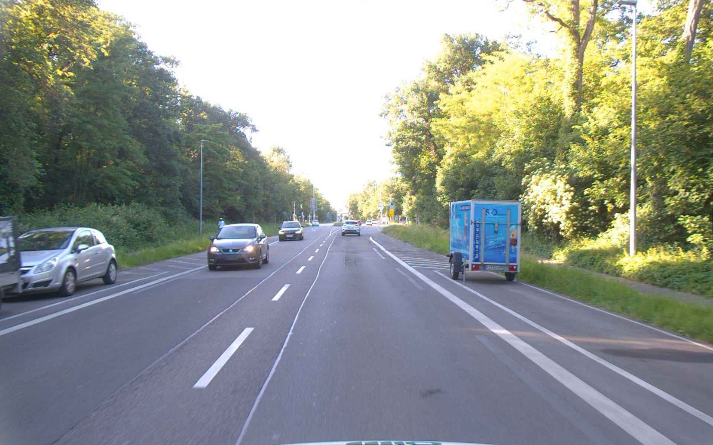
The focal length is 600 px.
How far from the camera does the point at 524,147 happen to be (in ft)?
106

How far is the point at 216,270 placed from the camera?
1939cm

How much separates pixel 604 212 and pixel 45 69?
23676 mm

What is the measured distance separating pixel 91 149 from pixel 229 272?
81.2 ft

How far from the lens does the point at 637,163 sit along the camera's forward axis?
64.7ft

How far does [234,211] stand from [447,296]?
68855mm

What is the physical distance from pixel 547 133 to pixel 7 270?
1101 inches

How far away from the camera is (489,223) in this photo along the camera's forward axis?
1555 centimetres

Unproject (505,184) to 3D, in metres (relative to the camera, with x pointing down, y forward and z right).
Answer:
(-1.86, 34.12, 8.15)

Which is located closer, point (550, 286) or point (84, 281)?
point (84, 281)

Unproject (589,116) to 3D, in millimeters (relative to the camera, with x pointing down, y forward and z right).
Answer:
(-4644, 28429, 10754)

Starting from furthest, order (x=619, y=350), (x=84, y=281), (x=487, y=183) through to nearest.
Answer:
(x=487, y=183) → (x=84, y=281) → (x=619, y=350)

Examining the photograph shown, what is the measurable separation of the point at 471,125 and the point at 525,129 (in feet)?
25.6

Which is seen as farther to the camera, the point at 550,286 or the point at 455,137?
the point at 455,137

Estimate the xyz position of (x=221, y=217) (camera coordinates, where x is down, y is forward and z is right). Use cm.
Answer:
(-18, 6803, -1598)

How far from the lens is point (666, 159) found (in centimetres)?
2165

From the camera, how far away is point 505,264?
15.6 m

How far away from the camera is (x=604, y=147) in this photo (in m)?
26.1

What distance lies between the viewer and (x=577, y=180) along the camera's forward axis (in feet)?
89.1

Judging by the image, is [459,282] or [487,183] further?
[487,183]

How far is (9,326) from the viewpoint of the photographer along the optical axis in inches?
368

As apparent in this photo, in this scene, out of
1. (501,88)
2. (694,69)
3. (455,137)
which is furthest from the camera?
(455,137)

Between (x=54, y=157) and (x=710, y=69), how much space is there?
143ft
